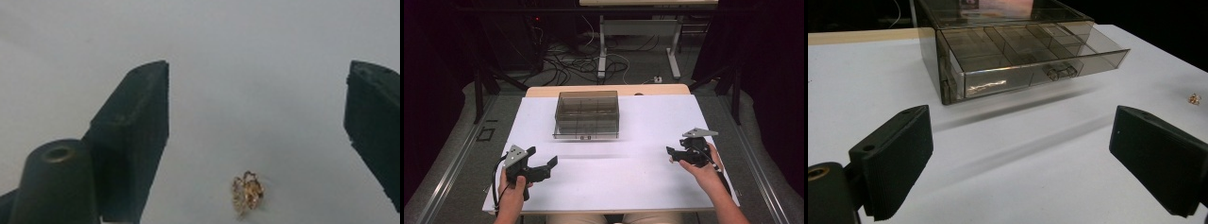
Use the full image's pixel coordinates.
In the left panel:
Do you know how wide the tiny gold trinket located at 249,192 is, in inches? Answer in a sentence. Edge to edge, the tiny gold trinket located at 249,192 spans 0.7 inches.
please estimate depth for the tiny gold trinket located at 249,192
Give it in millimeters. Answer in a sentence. In this image, the depth of the tiny gold trinket located at 249,192 is roughly 158 millimeters.
